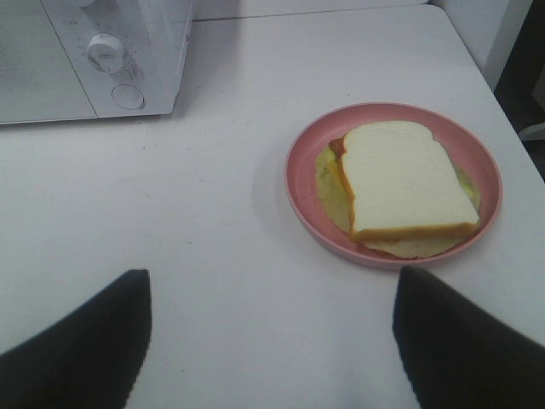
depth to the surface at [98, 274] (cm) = 40.1
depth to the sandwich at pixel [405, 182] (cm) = 39.0
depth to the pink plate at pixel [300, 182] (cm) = 44.3
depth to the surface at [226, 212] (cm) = 43.8
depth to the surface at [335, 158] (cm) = 43.0
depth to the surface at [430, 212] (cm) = 36.9
